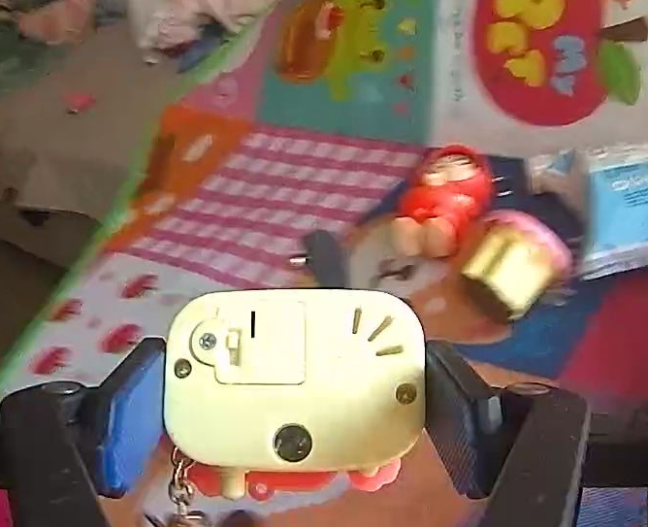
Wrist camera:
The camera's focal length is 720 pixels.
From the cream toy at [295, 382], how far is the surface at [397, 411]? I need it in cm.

1.9

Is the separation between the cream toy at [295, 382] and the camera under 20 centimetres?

Yes.

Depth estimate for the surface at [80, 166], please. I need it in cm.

113.5

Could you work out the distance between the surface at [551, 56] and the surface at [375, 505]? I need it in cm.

34.2

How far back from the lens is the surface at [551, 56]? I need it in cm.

49.3

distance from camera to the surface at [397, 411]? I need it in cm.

12.8

